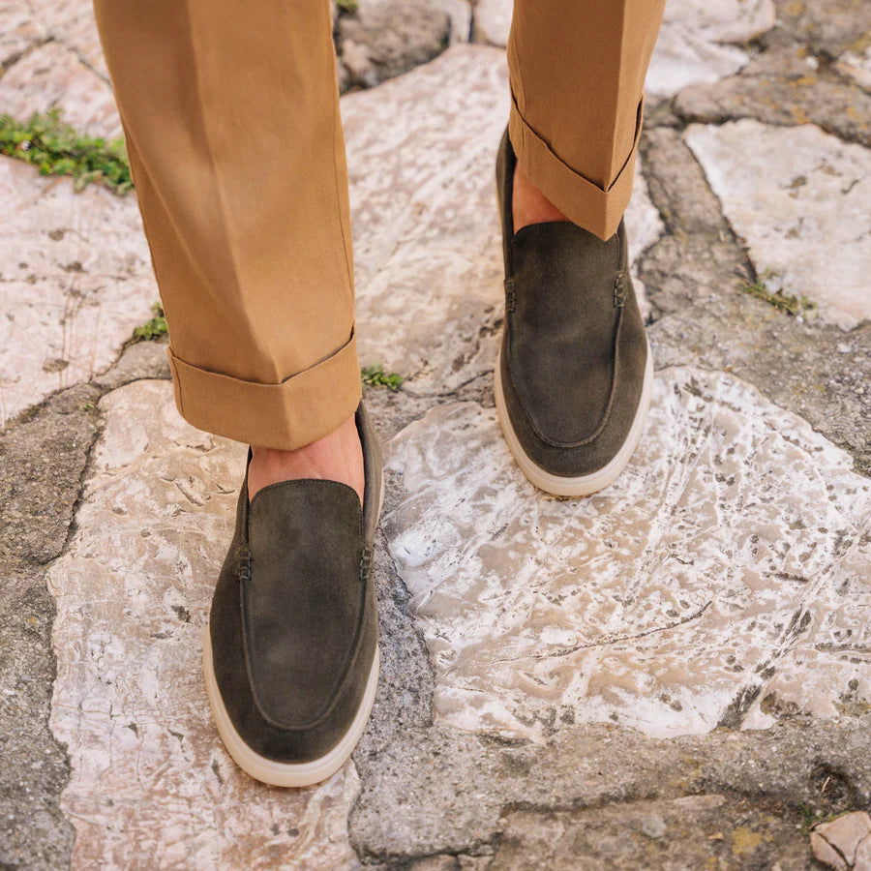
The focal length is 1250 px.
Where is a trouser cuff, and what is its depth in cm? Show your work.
Location: (270, 402)
Endpoints: (175, 404), (359, 396)
Size in pixels = √((359 - 175)² + (404 - 396)²) = 184 px
Physical size ≈ 11.0 cm
Depth = focal length · physical size / size in pixels = 1250 · 11.0 / 184 = 74.7 cm
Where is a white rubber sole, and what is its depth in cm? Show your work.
Location: (270, 765)
Endpoints: (212, 714), (353, 749)
Size in pixels = √((353 - 212)² + (749 - 714)²) = 145 px
Physical size ≈ 8.7 cm
Depth = focal length · physical size / size in pixels = 1250 · 8.7 / 145 = 75.0 cm
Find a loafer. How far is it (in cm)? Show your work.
Location: (298, 625)
Endpoints: (275, 785), (359, 407)
Size in pixels = √((359 - 275)² + (785 - 407)²) = 387 px
Physical size ≈ 23.7 cm
Depth = focal length · physical size / size in pixels = 1250 · 23.7 / 387 = 76.6 cm
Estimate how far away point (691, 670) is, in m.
0.799
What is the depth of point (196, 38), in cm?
61.6
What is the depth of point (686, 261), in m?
1.020
